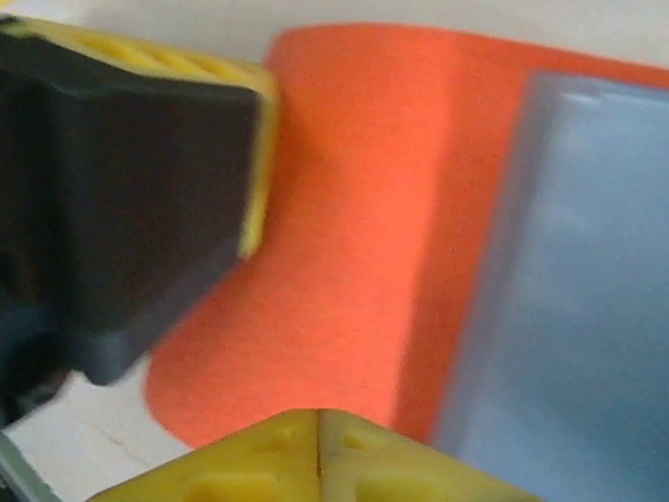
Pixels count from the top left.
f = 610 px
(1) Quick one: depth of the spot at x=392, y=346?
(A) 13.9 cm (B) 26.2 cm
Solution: (A)
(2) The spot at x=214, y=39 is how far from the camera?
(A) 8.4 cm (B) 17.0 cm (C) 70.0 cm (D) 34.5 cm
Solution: (B)
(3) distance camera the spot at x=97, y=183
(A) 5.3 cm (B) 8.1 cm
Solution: (B)
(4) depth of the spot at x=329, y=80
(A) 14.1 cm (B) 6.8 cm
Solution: (A)
